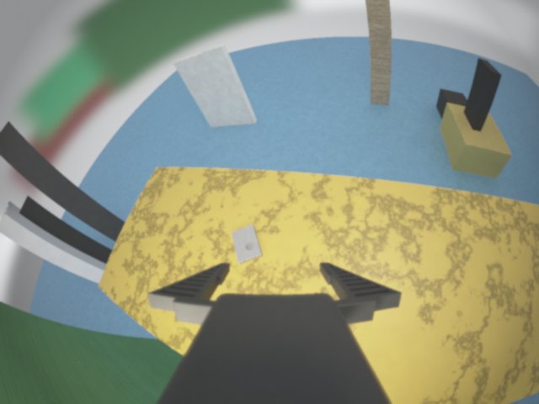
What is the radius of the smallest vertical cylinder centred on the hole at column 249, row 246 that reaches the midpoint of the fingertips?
19 cm
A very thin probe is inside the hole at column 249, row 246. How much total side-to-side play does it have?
2 cm
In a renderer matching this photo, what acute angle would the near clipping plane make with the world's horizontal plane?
36°
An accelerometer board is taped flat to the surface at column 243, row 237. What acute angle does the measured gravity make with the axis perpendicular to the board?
0°
